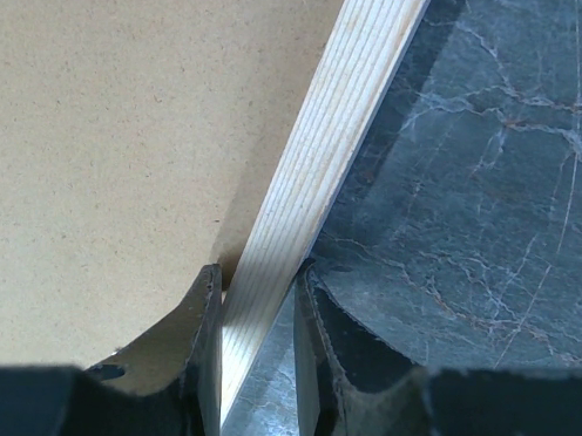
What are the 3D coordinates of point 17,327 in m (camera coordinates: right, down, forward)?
(-0.105, 0.042, 0.189)

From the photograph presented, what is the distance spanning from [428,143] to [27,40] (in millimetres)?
115

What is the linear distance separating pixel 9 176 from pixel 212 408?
10.6 cm

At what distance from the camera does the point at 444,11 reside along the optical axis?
4.68 inches

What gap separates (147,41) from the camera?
0.434 feet

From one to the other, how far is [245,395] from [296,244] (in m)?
0.07

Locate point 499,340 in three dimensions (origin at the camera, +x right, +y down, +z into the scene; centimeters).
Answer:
(5.9, 3.5, 14.6)

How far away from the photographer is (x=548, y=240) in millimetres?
132

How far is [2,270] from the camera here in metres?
0.18

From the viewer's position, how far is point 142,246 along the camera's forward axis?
6.23 inches

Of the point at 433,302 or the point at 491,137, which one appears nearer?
the point at 491,137

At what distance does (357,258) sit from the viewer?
0.489ft

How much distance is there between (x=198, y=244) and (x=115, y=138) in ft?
0.13

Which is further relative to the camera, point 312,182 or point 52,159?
point 52,159

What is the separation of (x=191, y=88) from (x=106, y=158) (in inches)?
1.43

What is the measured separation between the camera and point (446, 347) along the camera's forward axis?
0.15 m

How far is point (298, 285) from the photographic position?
5.29 inches

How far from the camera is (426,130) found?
130 mm

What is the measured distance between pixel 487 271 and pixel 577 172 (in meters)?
0.03

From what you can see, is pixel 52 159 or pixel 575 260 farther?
pixel 52 159

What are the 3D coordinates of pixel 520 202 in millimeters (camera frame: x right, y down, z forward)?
(58, -4, 130)
